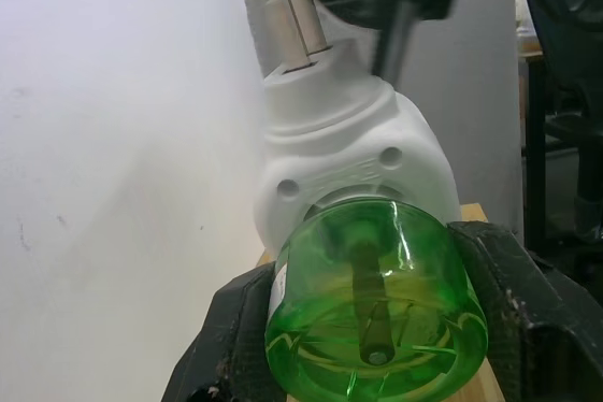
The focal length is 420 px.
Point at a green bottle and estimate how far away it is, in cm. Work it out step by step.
Position in the image: (391, 271)
Edges: (270, 307), (479, 307)
Apparent size = 479 - 270 = 209 px
Actual size ≈ 3.9 cm
Depth = focal length × actual size / apparent size = 420 × 3.9 / 209 = 7.8 cm
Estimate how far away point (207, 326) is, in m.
0.074
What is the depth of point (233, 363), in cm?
6.6
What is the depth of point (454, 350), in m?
0.083
